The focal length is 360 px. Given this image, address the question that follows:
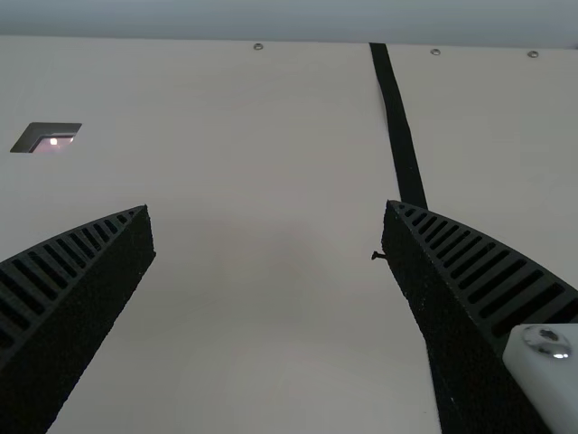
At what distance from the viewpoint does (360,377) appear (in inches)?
9.79

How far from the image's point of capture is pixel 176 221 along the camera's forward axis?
1.074 feet

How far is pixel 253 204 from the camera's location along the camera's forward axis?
1.116 ft

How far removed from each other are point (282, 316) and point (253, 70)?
0.344m

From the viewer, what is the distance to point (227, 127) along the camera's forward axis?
0.407 meters

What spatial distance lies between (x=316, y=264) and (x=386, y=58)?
350 millimetres

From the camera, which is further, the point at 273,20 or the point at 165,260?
the point at 273,20

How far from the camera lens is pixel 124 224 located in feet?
0.345

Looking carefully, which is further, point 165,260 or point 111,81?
point 111,81

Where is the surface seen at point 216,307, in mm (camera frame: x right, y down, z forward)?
(-58, 71, 278)

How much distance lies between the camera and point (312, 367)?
25.2 cm

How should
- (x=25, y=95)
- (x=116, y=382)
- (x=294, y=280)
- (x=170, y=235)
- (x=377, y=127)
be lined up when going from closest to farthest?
(x=116, y=382) < (x=294, y=280) < (x=170, y=235) < (x=377, y=127) < (x=25, y=95)

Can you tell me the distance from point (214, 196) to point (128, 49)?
326mm

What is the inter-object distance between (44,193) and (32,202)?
0.041ft

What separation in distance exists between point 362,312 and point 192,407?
0.139m

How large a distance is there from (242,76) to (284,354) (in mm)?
362

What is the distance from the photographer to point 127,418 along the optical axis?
232 mm

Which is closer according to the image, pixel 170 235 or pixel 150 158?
pixel 170 235

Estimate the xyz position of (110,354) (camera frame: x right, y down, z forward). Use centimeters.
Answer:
(-13.0, 10.0, 25.5)

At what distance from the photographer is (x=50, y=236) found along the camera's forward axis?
317mm

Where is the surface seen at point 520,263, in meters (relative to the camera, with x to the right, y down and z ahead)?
(0.053, 0.011, 0.080)

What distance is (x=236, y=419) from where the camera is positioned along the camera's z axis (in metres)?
0.232

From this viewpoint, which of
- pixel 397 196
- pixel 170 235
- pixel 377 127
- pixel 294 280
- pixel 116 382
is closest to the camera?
pixel 116 382
